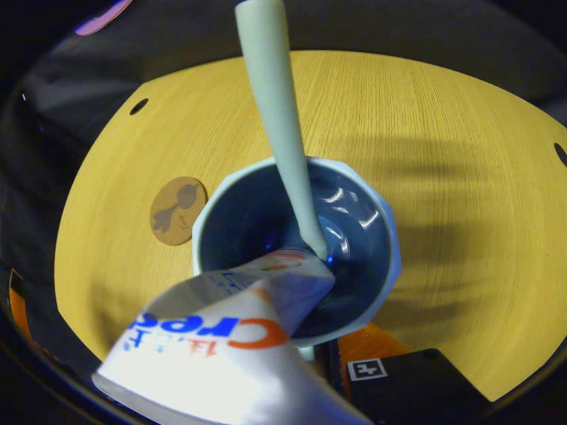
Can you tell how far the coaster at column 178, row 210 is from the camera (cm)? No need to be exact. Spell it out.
twenty-two centimetres
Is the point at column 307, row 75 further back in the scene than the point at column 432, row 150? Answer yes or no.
yes
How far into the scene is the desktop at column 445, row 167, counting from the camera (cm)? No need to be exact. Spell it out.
seventeen centimetres
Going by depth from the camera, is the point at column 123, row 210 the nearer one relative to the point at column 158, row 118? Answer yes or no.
yes
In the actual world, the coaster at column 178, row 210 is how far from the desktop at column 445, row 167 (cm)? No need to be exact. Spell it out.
twenty-nine centimetres
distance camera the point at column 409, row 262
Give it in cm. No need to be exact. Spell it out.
fifteen centimetres
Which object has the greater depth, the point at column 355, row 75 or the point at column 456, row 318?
the point at column 355, row 75
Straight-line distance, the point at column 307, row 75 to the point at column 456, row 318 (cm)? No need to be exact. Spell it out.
thirty-eight centimetres
